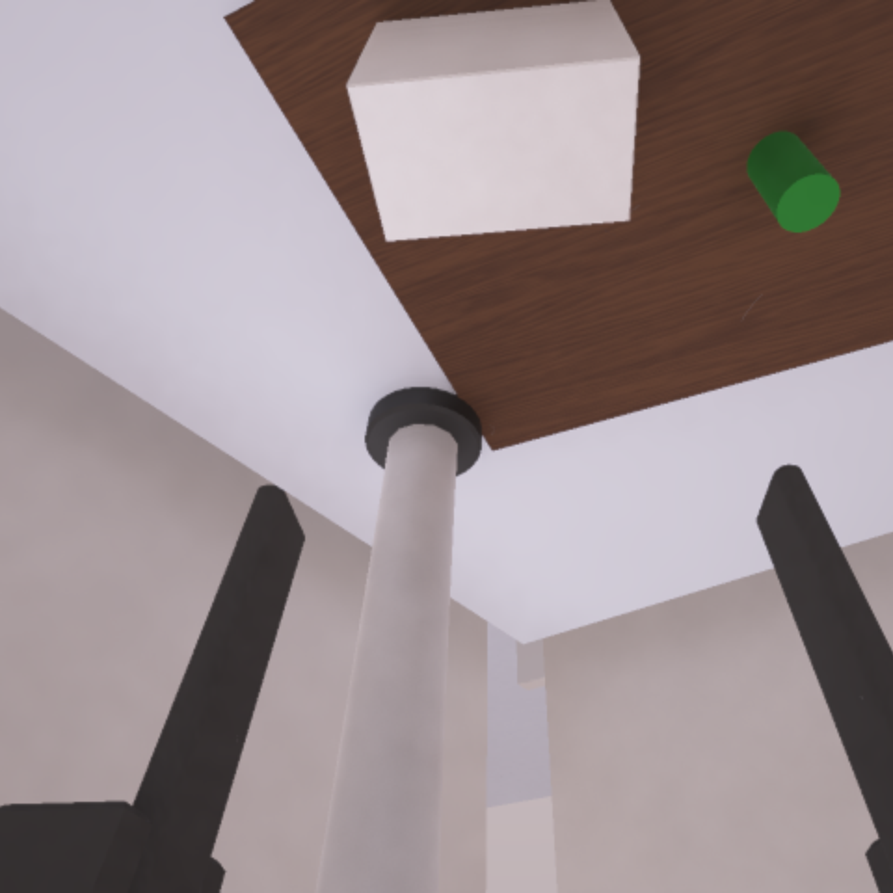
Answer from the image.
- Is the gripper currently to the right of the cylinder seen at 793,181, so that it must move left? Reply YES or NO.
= NO
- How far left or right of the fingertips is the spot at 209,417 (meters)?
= 0.235 to the left
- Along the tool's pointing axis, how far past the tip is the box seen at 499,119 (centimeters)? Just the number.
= 18.0
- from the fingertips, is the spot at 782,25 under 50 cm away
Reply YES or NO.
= YES
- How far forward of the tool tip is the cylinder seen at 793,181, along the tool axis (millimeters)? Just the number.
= 221
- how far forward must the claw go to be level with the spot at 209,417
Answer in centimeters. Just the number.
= 28.3
